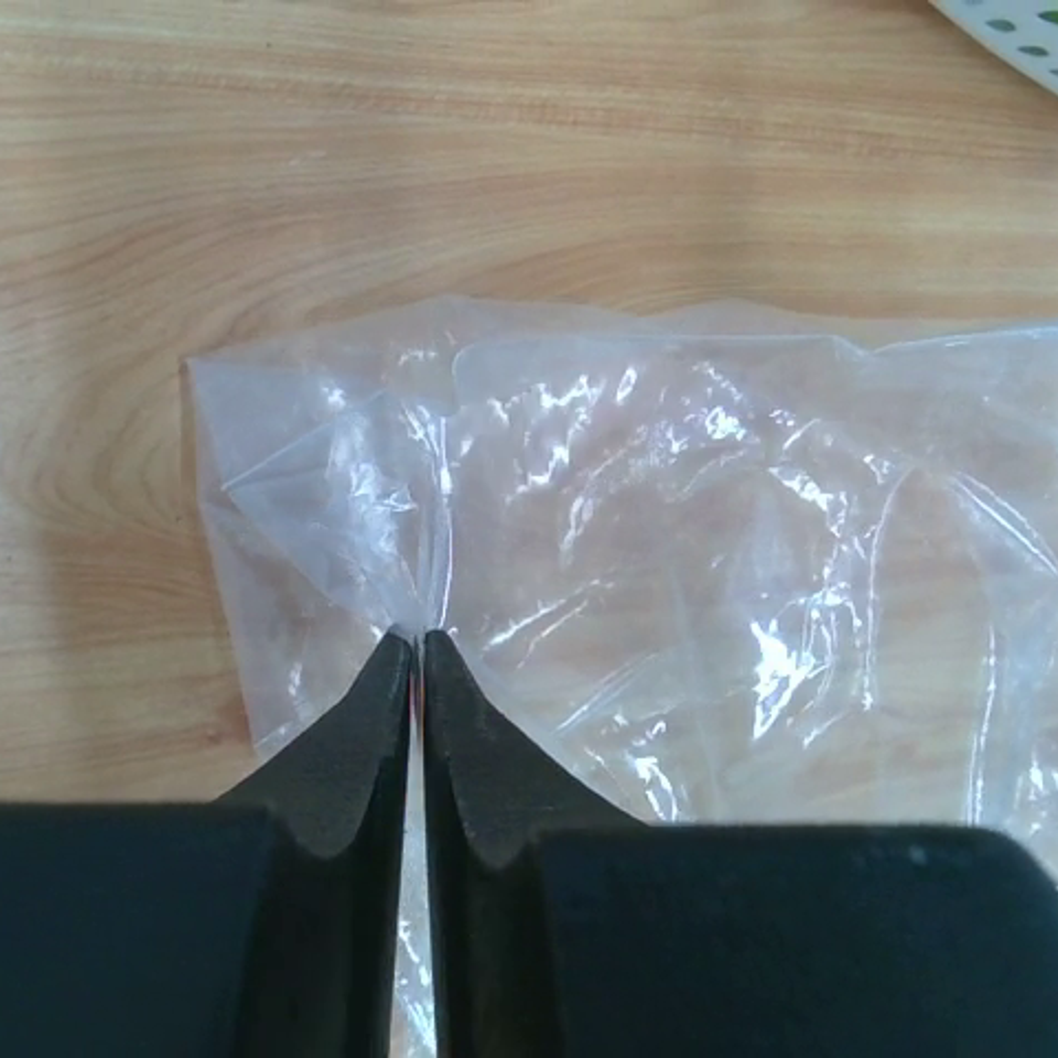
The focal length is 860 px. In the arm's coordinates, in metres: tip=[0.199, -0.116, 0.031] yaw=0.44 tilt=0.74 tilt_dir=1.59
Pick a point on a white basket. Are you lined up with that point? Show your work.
White basket: pixel (1056, 42)
Going straight down, the gripper lands at: (374, 615)
Offset right in the image ~ 0.133 m
Offset up in the image ~ 0.113 m
Image right, in the arm's axes = (cos(yaw), sin(yaw)) = (cos(0.44), sin(0.44)) = (0.905, 0.426)
Image up, in the arm's axes = (-sin(yaw), cos(yaw)) = (-0.426, 0.905)
Move = offset right * image right + offset up * image up = 0.133 * (0.905, 0.426) + 0.113 * (-0.426, 0.905) = (0.072, 0.159) m
Target = tip + move = (0.199, -0.116) + (0.072, 0.159) = (0.271, 0.043) m
Distance to move = sqrt(0.072**2 + 0.159**2) = 0.175 m
Lined up (within 0.02 m)? 0.175 >= 0.02, so no
